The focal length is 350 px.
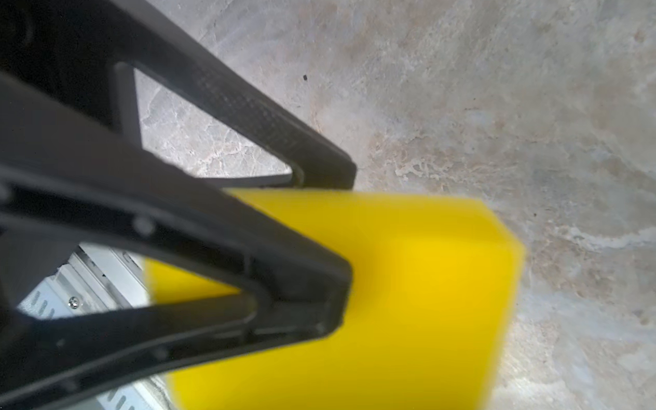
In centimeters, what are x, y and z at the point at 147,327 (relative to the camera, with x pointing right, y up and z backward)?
(-3.1, -2.0, -6.0)

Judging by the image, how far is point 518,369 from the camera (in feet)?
0.658

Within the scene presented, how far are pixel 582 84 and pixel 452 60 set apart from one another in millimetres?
67

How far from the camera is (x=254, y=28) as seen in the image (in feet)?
0.770

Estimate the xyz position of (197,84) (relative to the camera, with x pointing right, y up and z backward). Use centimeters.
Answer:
(-3.0, 2.6, -8.1)

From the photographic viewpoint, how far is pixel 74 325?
2.50 inches

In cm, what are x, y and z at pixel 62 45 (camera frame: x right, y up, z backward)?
(-6.1, 3.4, -8.0)

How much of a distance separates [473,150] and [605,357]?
126 millimetres

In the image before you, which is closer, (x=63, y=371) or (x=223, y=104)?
(x=63, y=371)

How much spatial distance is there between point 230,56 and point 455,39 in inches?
5.79

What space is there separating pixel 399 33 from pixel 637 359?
211 mm

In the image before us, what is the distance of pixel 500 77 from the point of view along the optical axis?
19.2 centimetres

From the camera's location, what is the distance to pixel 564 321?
191 mm

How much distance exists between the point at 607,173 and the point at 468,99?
0.261 feet

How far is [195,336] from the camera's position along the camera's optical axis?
0.190 feet

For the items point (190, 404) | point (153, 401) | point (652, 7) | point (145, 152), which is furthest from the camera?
point (153, 401)

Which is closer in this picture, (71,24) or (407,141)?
(71,24)

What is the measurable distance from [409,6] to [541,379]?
215 millimetres

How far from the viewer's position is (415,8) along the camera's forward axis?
20.3 centimetres

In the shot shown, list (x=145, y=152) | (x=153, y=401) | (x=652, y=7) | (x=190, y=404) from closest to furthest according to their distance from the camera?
(x=145, y=152), (x=190, y=404), (x=652, y=7), (x=153, y=401)

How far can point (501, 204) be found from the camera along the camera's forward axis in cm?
19.6

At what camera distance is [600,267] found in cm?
18.4

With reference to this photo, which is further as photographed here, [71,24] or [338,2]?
[338,2]
